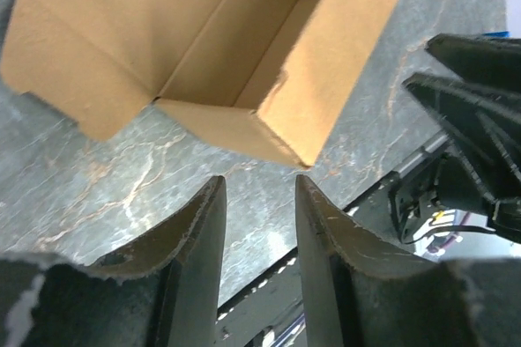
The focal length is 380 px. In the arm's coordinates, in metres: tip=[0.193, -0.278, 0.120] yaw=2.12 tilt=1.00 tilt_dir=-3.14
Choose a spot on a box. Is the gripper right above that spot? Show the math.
Box: pixel (202, 17)
Where the gripper would land: (147, 156)
Gap right in the picture ≈ 0.038 m
Gap up in the picture ≈ 0.089 m
Picture right, in the arm's axes = (cos(yaw), sin(yaw)) = (cos(2.12), sin(2.12)) = (-0.522, 0.853)
Picture up, in the arm's axes = (-sin(yaw), cos(yaw)) = (-0.853, -0.522)
Move = gap right × picture right + gap up × picture up = 0.038 × (-0.522, 0.853) + 0.089 × (-0.853, -0.522) = (-0.096, -0.014) m
Target = tip + move = (0.193, -0.278) + (-0.096, -0.014) = (0.097, -0.292) m
Length of the move = √((-0.096)² + (-0.014)²) = 0.097 m
Lined up (within 0.02 m)? 0.097 ≥ 0.02, so no
